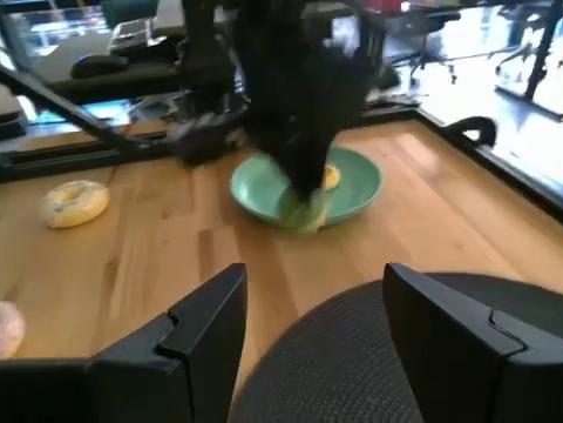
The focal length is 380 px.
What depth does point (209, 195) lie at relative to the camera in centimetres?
53.6

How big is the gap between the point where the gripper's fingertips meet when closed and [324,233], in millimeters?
342

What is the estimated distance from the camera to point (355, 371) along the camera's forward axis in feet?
0.982

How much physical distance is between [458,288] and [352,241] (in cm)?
12.0

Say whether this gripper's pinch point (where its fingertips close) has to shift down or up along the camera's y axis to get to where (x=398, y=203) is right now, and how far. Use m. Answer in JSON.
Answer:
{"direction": "up", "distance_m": 0.029}

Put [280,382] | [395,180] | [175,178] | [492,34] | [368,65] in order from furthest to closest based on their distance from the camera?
[492,34] > [175,178] > [395,180] > [280,382] > [368,65]

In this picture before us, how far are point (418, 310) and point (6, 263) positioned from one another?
502mm

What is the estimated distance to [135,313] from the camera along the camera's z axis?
369mm

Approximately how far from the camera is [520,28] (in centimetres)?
332.9

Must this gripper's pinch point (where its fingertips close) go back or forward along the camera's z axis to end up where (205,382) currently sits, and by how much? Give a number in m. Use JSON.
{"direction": "back", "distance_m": 0.040}

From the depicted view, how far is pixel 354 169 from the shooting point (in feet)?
1.741

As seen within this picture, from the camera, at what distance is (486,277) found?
369 millimetres

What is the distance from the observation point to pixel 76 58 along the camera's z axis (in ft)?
3.178

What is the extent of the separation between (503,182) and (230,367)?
0.528 meters

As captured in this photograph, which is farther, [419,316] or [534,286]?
[534,286]

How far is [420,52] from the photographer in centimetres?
341.5

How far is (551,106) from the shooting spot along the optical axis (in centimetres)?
284.9

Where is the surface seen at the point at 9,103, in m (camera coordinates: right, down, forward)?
(-2.040, -0.807, 2.896)

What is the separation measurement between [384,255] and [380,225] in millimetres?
54

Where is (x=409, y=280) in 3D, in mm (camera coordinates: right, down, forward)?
(31, 17, 92)

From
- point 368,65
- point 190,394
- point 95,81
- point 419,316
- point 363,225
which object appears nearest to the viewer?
point 190,394

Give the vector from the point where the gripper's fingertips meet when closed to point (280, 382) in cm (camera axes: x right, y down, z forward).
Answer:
(-1.2, 11.4, 18.8)

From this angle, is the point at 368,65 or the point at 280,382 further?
the point at 280,382

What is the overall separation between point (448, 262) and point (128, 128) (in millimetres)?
640

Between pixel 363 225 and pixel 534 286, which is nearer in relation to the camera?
pixel 534 286

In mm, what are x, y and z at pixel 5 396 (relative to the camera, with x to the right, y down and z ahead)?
(-26, 18, 37)

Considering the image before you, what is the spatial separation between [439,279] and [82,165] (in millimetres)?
560
